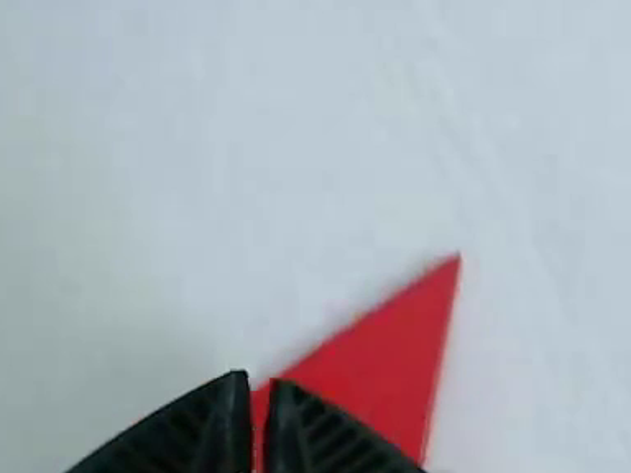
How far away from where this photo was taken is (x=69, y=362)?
8.15 inches

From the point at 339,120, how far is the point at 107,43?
74mm

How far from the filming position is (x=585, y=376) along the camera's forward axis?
0.184m

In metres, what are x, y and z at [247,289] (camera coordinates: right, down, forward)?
(-0.018, 0.014, 0.198)

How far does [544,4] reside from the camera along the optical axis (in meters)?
0.198

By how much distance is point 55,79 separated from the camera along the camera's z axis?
22.1cm

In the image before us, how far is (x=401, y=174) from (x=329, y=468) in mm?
109

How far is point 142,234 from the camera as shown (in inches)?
8.18

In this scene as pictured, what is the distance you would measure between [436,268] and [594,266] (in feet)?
0.122

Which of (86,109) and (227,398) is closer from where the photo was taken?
(227,398)

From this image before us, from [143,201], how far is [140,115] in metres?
0.025

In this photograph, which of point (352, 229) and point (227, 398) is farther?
point (352, 229)

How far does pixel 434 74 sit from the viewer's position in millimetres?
200

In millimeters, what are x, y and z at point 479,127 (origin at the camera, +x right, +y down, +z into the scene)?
(42, -28, 197)

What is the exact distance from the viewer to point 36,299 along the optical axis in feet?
0.698

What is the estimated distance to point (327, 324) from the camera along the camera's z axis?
0.195m

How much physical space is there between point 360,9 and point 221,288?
0.276ft

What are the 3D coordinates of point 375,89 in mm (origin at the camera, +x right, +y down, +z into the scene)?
(16, -39, 202)

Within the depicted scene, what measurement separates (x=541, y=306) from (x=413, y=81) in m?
0.066

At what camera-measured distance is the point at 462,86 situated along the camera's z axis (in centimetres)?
19.9
